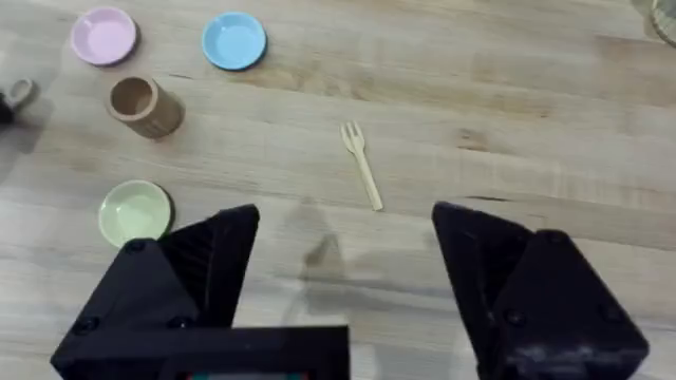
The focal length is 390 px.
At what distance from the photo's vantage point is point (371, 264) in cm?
44.3

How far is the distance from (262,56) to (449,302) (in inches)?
14.75

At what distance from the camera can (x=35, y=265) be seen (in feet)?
1.417

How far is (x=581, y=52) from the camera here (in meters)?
0.506

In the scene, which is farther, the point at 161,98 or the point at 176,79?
the point at 176,79

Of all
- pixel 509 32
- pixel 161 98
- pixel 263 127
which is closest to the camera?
pixel 161 98

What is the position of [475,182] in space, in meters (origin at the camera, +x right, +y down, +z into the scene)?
(0.161, -0.003, 0.467)

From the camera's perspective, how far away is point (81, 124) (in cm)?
46.6

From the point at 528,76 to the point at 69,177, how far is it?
577 mm

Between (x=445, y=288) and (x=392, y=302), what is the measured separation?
6.3 centimetres

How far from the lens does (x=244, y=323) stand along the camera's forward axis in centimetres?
42.8

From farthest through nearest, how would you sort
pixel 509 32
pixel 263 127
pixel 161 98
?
1. pixel 509 32
2. pixel 263 127
3. pixel 161 98

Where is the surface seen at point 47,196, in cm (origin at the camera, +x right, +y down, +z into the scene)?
(-34.3, 1.4, 44.8)

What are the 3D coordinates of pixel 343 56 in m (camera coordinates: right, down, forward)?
(0.002, -0.164, 0.494)

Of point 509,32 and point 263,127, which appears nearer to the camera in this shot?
point 263,127

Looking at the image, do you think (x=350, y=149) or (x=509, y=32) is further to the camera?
(x=509, y=32)

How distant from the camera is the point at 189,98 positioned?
0.477 meters

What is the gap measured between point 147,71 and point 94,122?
0.292 feet

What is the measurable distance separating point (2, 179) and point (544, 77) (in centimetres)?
67.2

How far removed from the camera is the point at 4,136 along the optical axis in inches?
18.13

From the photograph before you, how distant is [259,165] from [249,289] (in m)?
0.144

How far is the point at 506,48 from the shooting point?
0.504 metres

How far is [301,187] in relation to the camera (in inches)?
18.06
